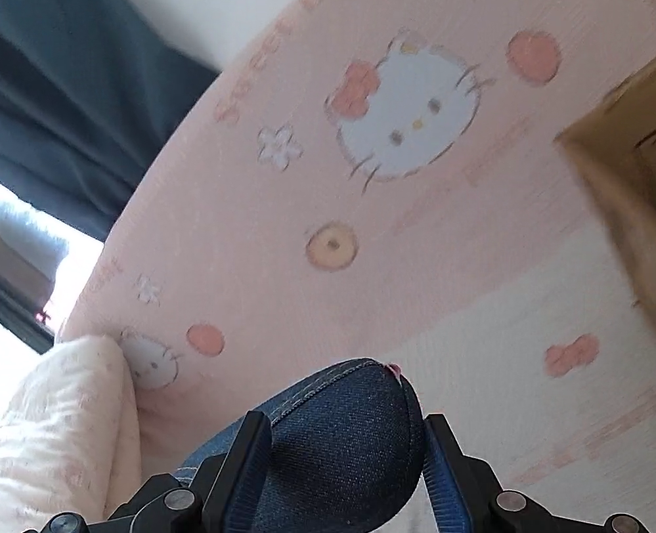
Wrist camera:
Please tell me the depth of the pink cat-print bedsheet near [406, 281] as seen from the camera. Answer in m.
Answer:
0.525 m
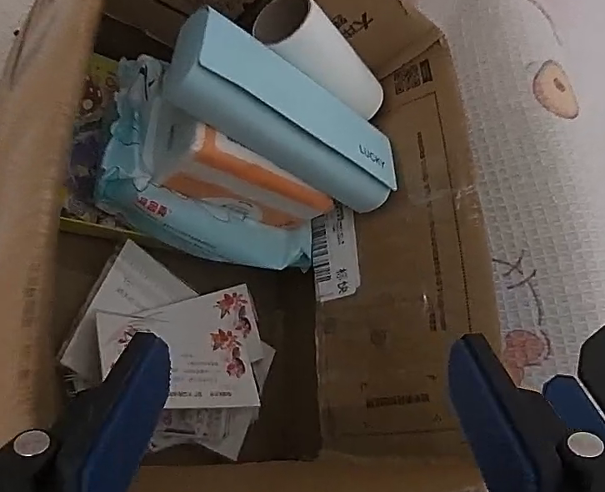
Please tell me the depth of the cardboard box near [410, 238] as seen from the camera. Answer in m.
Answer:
0.322 m
